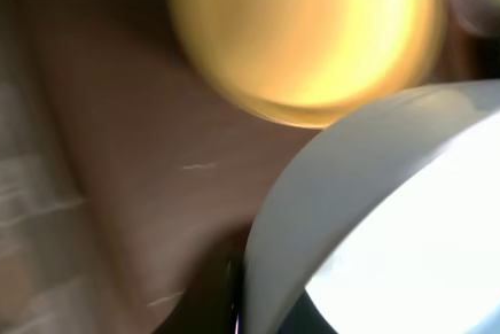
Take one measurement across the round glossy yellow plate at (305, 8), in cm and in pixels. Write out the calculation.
Real span: about 20.9 cm
Edges: (176, 24), (442, 24)
Span in pixels = 442 - 176 = 266 px
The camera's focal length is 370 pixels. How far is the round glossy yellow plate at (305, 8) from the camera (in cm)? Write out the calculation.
Depth = focal length * real span / span in pixels = 370 * 20.9 / 266 = 29.1 cm
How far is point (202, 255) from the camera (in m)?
0.268
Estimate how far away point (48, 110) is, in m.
0.242
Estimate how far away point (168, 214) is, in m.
0.263
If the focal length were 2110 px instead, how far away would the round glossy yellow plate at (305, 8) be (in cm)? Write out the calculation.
Depth = focal length * real span / span in pixels = 2110 * 20.9 / 266 = 165.8 cm
